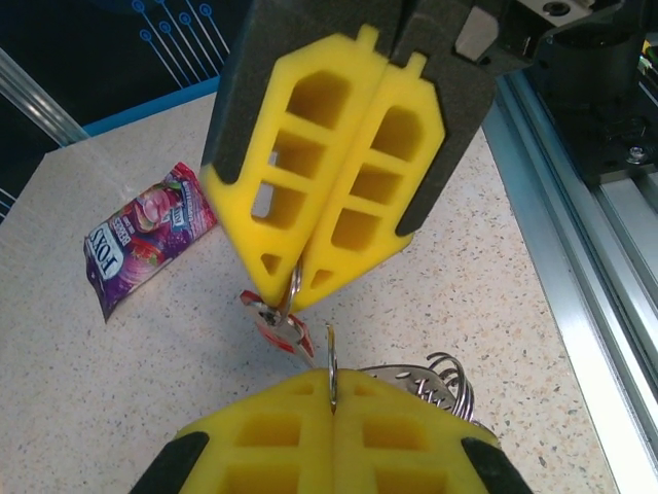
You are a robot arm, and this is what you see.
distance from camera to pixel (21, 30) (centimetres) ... 61.6
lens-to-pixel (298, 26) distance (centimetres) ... 6.8
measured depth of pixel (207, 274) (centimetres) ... 39.4
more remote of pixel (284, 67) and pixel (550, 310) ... pixel (550, 310)
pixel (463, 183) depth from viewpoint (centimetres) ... 34.7
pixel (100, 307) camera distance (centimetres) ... 42.3
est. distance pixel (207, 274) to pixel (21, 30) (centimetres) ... 55.5
